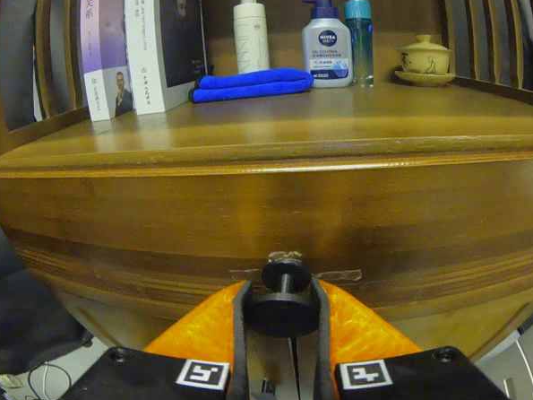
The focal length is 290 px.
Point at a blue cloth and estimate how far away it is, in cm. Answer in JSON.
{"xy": [252, 84], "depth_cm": 31.2}
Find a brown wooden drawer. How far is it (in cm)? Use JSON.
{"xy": [298, 221], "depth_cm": 14.2}
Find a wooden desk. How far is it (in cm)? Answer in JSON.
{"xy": [298, 126], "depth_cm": 16.9}
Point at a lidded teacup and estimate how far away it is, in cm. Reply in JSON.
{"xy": [425, 59], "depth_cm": 33.1}
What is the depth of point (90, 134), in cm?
20.8
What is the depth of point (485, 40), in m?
0.301
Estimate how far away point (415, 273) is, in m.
0.156
